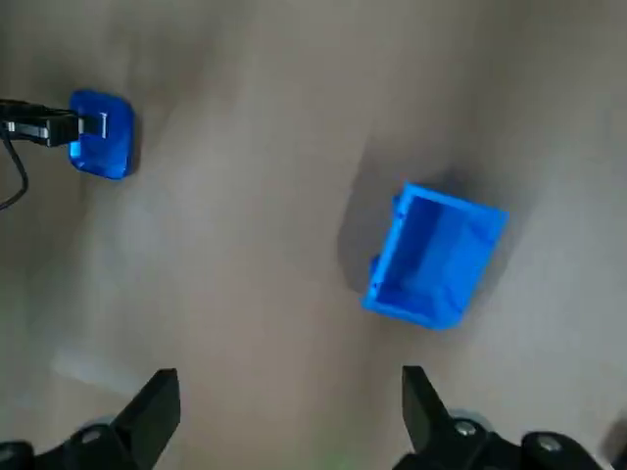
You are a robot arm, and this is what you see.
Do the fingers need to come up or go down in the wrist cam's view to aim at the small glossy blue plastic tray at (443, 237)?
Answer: Up
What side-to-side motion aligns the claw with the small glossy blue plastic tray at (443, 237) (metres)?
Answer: Right: 0.172 m
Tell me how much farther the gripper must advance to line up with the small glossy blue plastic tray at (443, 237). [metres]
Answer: 0.336 m
